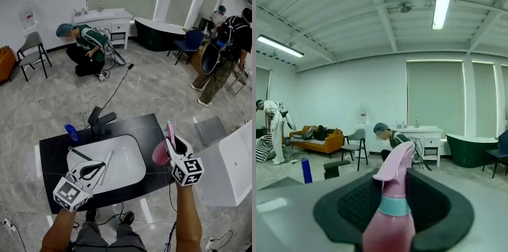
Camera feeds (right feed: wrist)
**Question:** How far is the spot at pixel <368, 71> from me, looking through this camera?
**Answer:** Somewhere near 302.9 centimetres.

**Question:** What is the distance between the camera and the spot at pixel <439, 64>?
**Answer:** I'd estimate 255.7 centimetres.

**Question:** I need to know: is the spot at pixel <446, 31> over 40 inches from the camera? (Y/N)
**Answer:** Y

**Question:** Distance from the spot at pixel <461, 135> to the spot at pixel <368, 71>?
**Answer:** approx 320.2 centimetres

